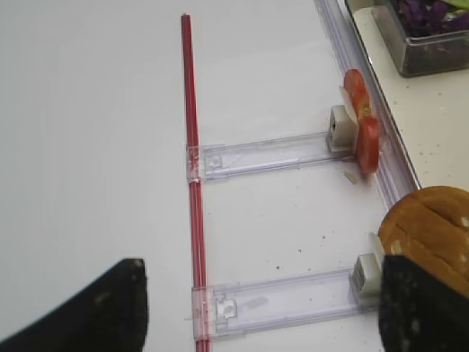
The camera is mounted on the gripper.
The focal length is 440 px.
- Fingertips to the tomato slice at (368, 139), what's the distance (centimetres)? Write numbers in words.
- twenty-five centimetres
